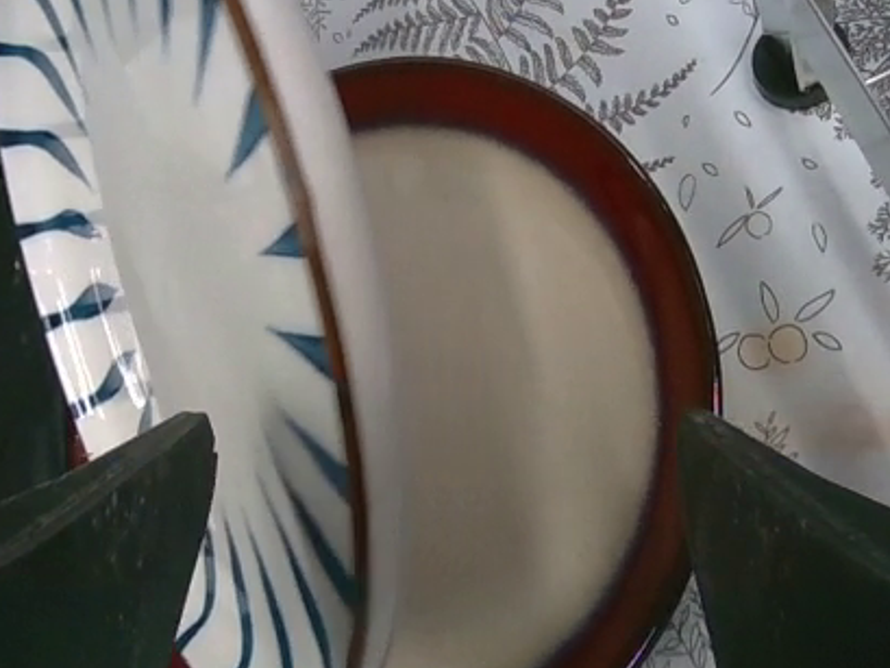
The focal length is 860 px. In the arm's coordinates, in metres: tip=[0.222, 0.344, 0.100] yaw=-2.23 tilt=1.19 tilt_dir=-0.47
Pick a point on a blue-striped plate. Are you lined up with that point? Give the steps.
Blue-striped plate: at (177, 159)
Where the gripper would land if it went straight down: (578, 474)
Gap right in the image: about -0.054 m
Gap up in the image: about 0.058 m
Image right, in the arm's axes = (cos(yaw), sin(yaw)) = (cos(-2.23), sin(-2.23)) = (-0.612, -0.790)
Image up, in the arm's axes = (-sin(yaw), cos(yaw)) = (0.790, -0.612)
Move = gap right * image right + gap up * image up = -0.054 * (-0.612, -0.790) + 0.058 * (0.790, -0.612) = (0.079, 0.007) m
New position = tip + move = (0.222, 0.344) + (0.079, 0.007) = (0.301, 0.351) m
Distance to move = sqrt(0.079^2 + 0.007^2) = 0.079 m
Lined up (within 0.02 m)? 0.079 >= 0.02, so no
